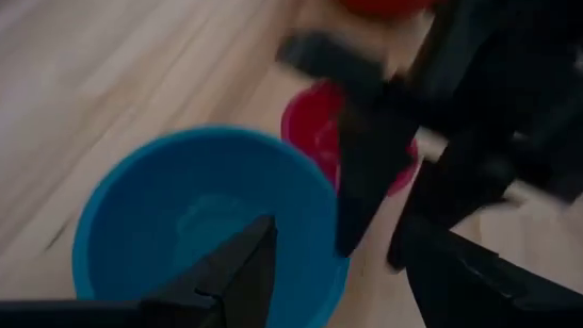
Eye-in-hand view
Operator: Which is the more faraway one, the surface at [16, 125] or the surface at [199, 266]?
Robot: surface at [16, 125]
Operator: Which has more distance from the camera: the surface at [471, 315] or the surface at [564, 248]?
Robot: surface at [564, 248]
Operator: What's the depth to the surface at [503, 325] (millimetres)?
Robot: 57
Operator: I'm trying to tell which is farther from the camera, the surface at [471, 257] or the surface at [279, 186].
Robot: surface at [279, 186]
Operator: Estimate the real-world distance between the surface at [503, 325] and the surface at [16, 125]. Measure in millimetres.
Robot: 357
